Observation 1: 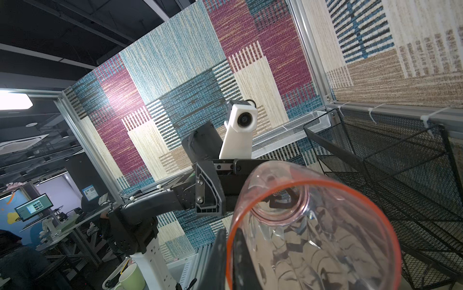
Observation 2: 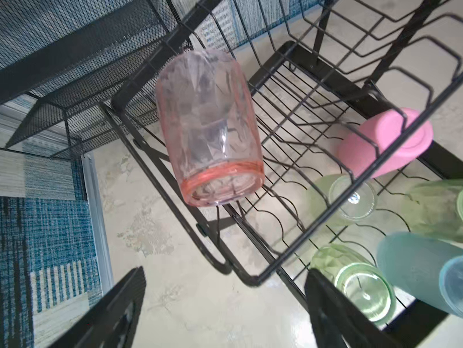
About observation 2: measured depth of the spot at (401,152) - 23.8 centimeters.
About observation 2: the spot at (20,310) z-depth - 32.8 centimeters.
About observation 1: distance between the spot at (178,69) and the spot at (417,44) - 66.9 centimeters.
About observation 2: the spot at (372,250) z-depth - 32.3 centimeters.
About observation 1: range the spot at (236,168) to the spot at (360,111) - 41.2 centimeters.
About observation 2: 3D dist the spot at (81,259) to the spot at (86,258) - 1.5 centimeters.
